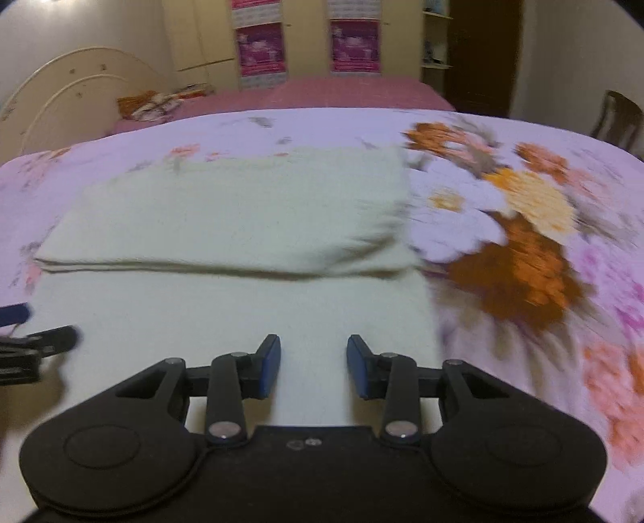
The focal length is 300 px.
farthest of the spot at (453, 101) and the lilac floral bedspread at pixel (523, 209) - The spot at (453, 101)
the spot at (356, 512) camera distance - 1.4 in
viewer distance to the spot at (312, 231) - 8.0 in
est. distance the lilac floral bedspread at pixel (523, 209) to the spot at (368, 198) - 6.4 in
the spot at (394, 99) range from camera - 48.9 in
